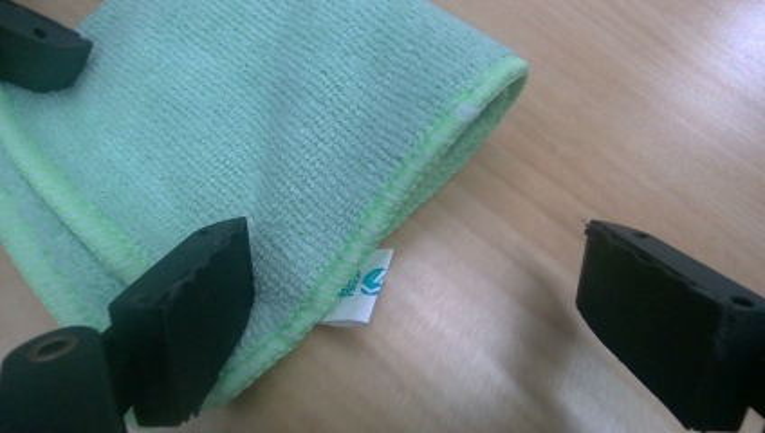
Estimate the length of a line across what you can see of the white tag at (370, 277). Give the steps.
True span ≈ 2.4 cm
Edge pixels: (342, 325), (387, 249)
Apparent span = sqrt((387 - 342)^2 + (325 - 249)^2) = 88 px
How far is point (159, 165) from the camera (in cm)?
10.1
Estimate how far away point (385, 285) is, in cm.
10.7
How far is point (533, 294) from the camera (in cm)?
10.8
